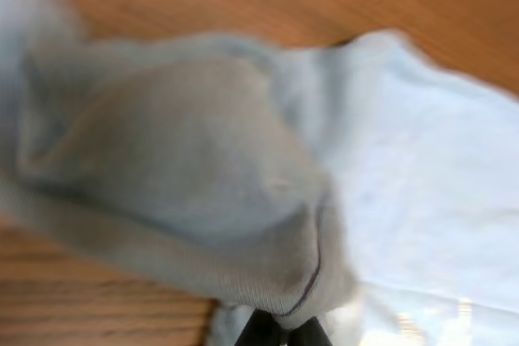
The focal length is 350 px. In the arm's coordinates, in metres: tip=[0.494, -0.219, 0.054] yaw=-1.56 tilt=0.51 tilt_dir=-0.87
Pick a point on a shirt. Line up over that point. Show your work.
Shirt: pixel (455, 234)
Where the gripper would land: (249, 277)
Error right in the image ≈ 0.134 m
Error up in the image ≈ -0.004 m
Image right, in the arm's axes = (cos(yaw), sin(yaw)) = (cos(-1.56), sin(-1.56)) = (0.011, -1.000)
Image up, in the arm's axes = (-sin(yaw), cos(yaw)) = (1.000, 0.011)
Move = error right · image right + error up · image up = 0.134 · (0.011, -1.000) + (-0.004) · (1.000, 0.011) = (-0.003, -0.134) m
Target = tip + move = (0.494, -0.219) + (-0.003, -0.134) = (0.491, -0.353) m
Distance to move = √((-0.003)² + (-0.134)²) = 0.134 m
Lined up already (within 0.02 m)? 0.134 ≥ 0.02, so no
